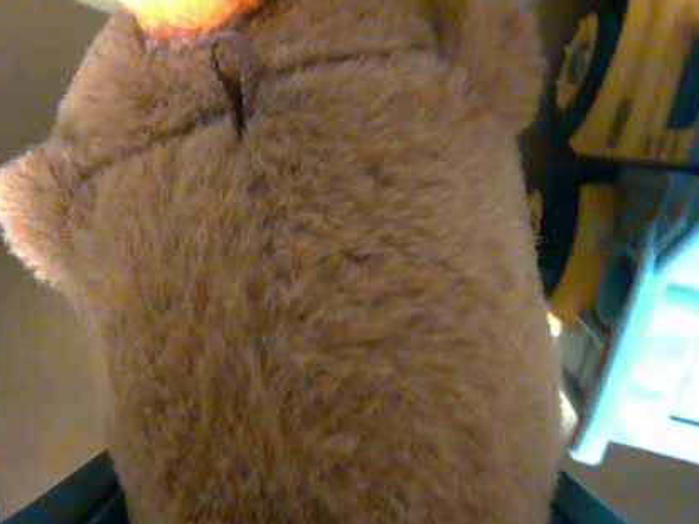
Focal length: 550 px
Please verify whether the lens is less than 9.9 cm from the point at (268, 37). yep
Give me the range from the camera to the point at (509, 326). 6.2 cm
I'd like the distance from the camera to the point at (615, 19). 11.9 cm
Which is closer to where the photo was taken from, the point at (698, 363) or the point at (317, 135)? the point at (317, 135)
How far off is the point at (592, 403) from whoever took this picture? 10.0 cm
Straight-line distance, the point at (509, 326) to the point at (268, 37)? 4.3 cm
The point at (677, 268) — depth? 9.0 cm
